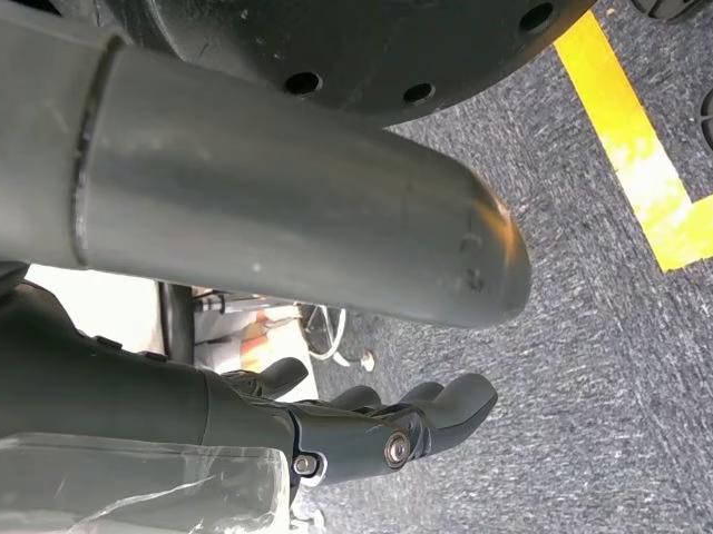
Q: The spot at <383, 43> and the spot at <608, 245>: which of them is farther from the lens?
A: The more distant is the spot at <608, 245>.
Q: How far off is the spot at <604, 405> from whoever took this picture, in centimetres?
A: Depth: 47.9 cm.
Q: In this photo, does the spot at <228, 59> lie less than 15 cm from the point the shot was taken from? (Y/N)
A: Y
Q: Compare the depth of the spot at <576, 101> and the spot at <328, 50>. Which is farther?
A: Probably the spot at <576, 101>.
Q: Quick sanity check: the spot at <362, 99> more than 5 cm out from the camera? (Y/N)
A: Y
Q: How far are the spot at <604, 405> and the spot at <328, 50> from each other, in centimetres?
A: It's about 49.5 cm.
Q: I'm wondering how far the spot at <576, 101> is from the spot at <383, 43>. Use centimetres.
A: Roughly 43.4 cm.
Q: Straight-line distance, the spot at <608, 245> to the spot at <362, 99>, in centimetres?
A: That's roughly 41.9 cm.
